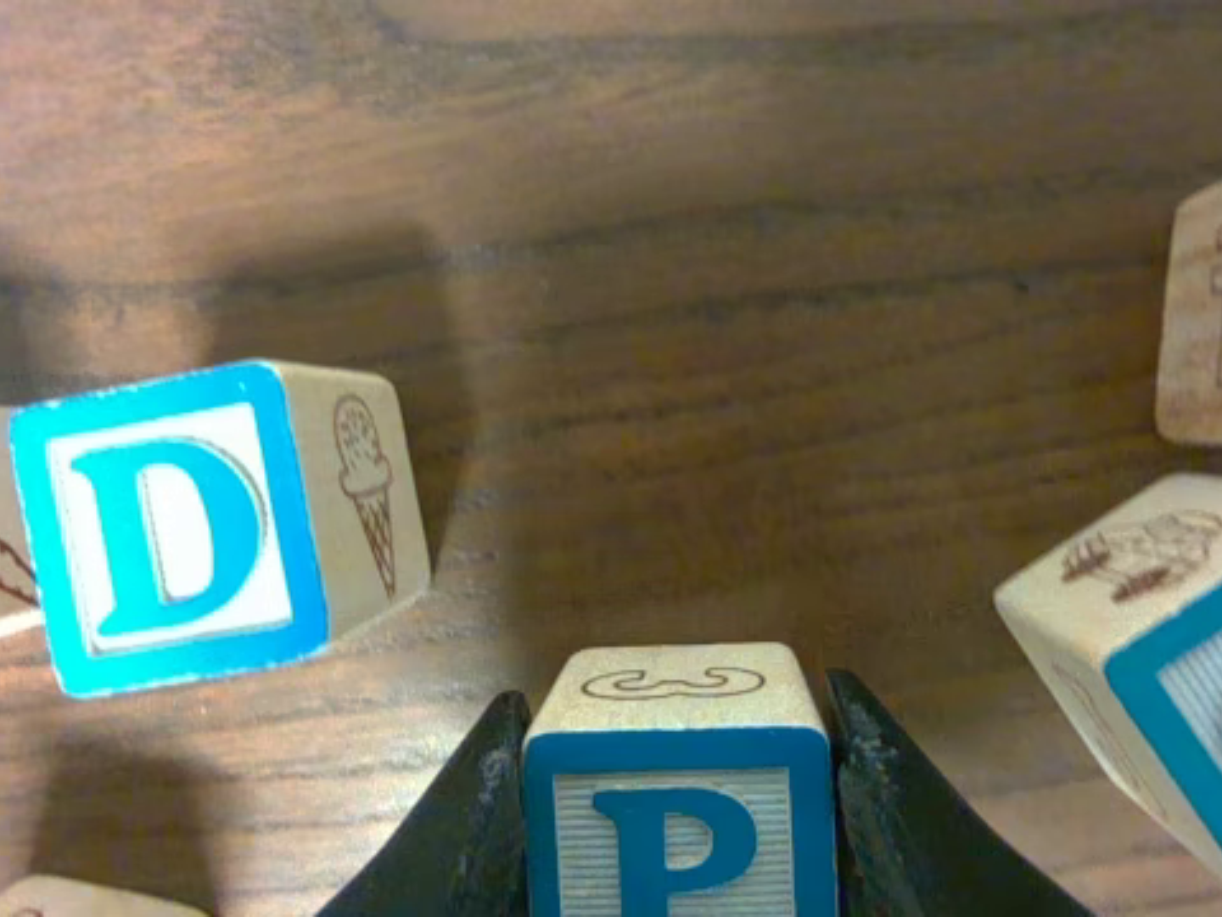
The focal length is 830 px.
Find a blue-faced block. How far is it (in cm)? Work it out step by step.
Location: (217, 480)
Edge pixels: (195, 374), (251, 669)
Apparent span = √((251 - 195)² + (669 - 374)²) = 300 px
Actual span ≈ 3.0 cm
Distance = focal length · actual span / apparent span = 830 · 3.0 / 300 = 8.3 cm
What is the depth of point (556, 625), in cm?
11.0
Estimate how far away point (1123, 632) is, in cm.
7.7
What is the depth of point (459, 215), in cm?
11.0
